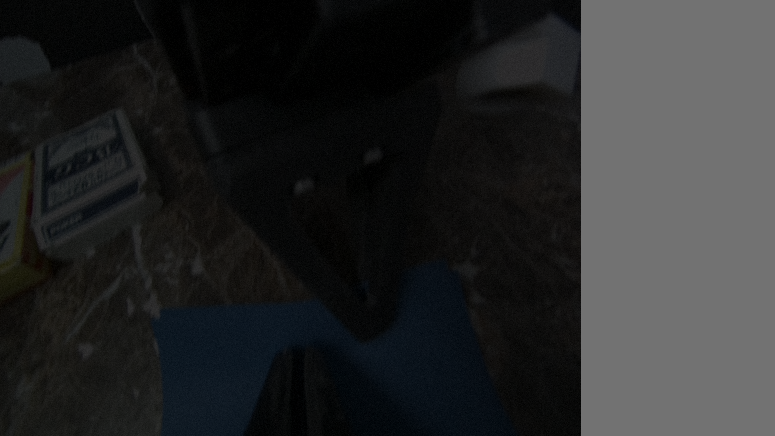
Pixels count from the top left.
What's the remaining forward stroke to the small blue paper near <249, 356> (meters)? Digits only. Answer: 0.006
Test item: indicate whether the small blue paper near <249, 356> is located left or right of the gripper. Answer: left
